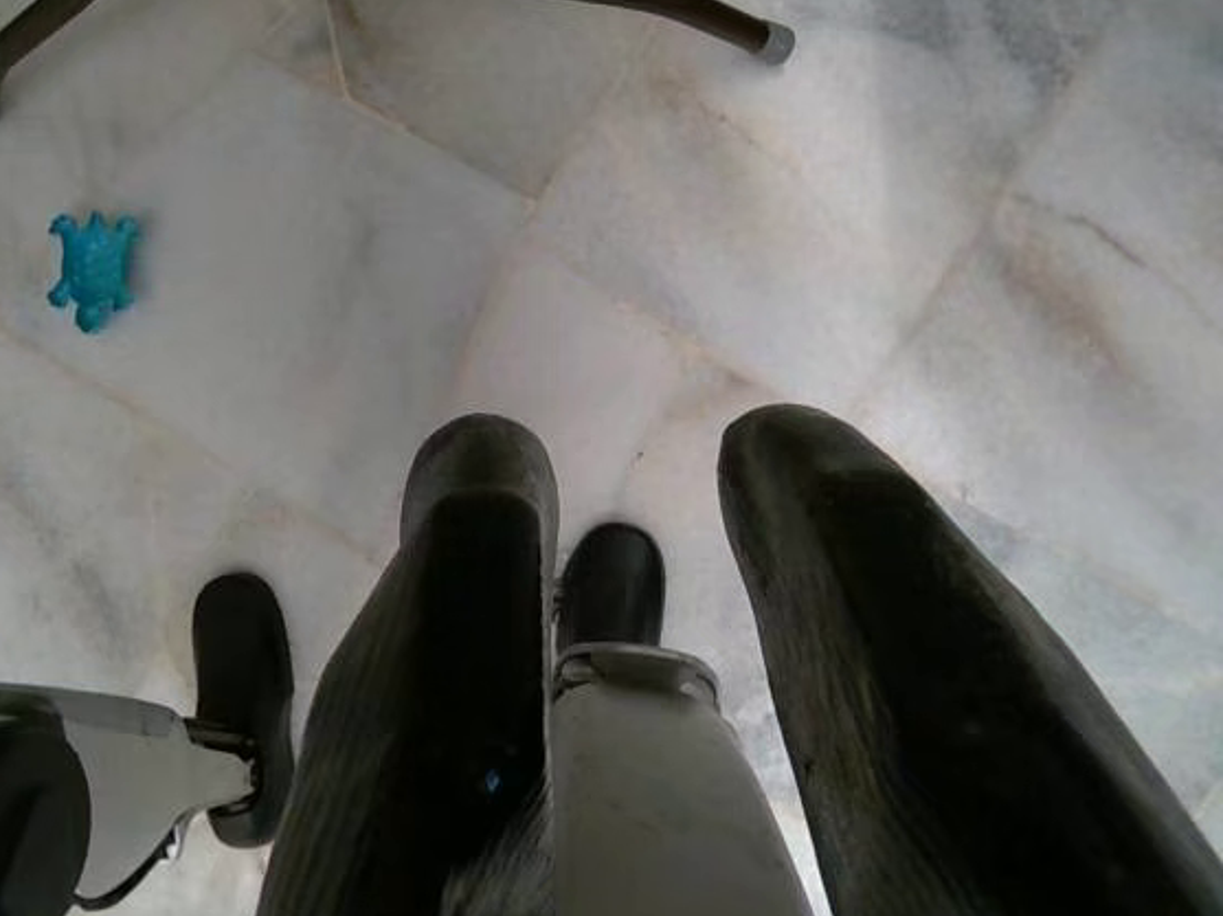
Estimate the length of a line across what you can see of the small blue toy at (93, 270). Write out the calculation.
Physical size ≈ 9.0 cm
Edge pixels: (92, 332), (95, 214)
Size in pixels = √((95 − 92)² + (332 − 214)²) = 118 px
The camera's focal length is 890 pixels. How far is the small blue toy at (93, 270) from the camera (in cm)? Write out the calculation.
Distance from the camera = focal length × physical size / size in pixels = 890 × 9.0 / 118 = 67.9 cm
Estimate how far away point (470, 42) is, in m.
0.664
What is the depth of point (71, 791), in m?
0.344
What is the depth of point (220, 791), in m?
0.506
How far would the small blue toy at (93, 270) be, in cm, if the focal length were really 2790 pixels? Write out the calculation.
Distance from the camera = focal length × physical size / size in pixels = 2790 × 9.0 / 118 = 212.8 cm
